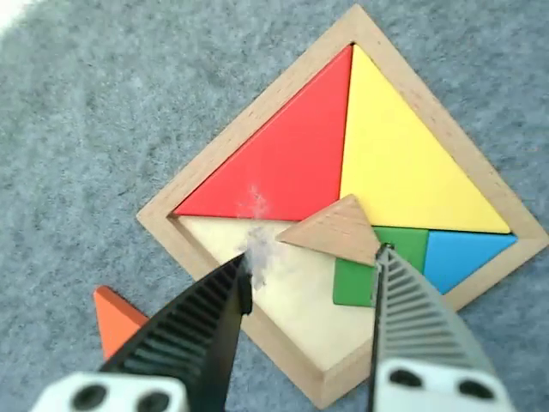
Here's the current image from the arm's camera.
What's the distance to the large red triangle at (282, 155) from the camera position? about 15.3 centimeters
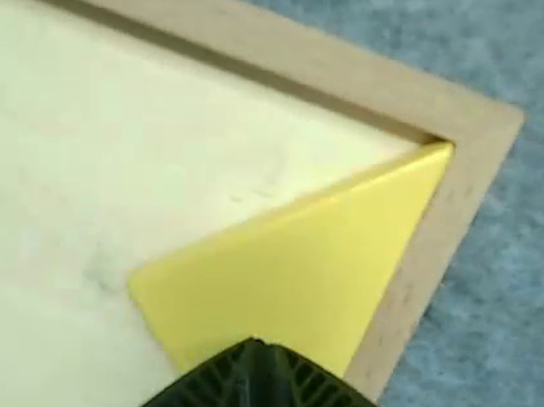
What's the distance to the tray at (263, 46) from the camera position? about 10.5 centimeters
